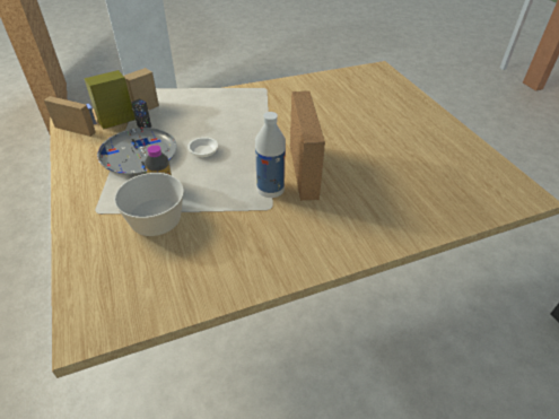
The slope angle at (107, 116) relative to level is 90°.
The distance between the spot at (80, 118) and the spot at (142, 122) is 159 mm.
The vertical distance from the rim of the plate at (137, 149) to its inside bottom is 14 mm.
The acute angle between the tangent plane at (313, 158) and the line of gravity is 0°.
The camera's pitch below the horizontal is 44°.
